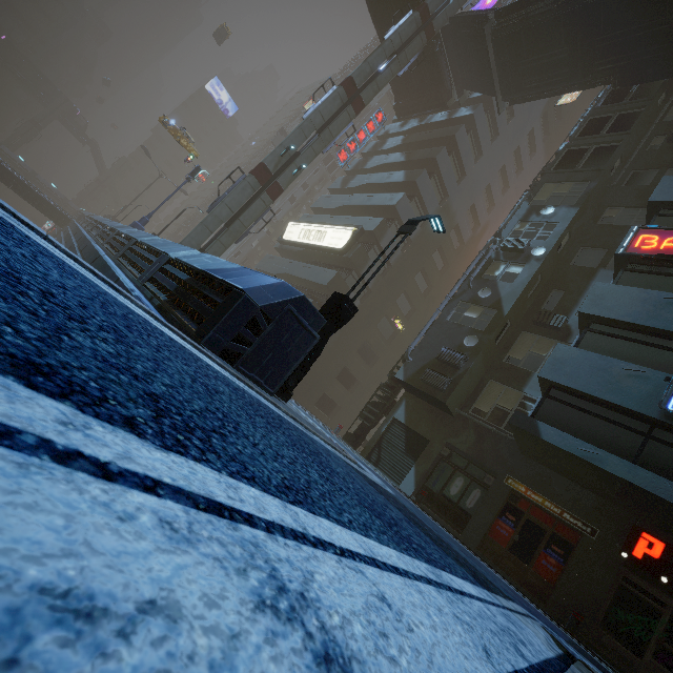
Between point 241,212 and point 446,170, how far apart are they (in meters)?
19.5

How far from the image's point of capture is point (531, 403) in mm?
14297

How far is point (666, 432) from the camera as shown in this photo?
30.8 ft

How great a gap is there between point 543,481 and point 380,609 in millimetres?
14268

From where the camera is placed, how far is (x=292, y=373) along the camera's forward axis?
26.3 feet

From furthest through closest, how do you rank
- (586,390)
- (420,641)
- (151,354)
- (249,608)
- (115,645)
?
(586,390)
(151,354)
(420,641)
(249,608)
(115,645)

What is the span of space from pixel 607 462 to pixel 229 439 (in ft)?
38.1

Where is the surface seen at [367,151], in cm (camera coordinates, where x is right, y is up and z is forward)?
(343, 2038, 3716)

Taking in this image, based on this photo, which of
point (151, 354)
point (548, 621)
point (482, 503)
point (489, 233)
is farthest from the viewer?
point (489, 233)

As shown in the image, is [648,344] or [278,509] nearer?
[278,509]

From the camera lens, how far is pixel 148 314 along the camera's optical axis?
4.11m

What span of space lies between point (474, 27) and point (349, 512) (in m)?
32.4

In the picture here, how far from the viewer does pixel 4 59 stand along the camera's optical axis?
214ft

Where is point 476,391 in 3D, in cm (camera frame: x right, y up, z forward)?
(654, -257, 1567)

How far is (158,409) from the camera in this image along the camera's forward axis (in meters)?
1.22

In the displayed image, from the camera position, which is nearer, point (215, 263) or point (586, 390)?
point (215, 263)

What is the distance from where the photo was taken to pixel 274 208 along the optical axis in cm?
4984

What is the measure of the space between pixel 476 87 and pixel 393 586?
3496 centimetres

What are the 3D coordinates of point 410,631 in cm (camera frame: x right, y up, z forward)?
(24, -97, 111)

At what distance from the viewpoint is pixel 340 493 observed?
2457mm

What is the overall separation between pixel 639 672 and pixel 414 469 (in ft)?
26.9

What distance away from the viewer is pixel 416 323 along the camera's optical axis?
111 ft

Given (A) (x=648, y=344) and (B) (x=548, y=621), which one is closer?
(B) (x=548, y=621)
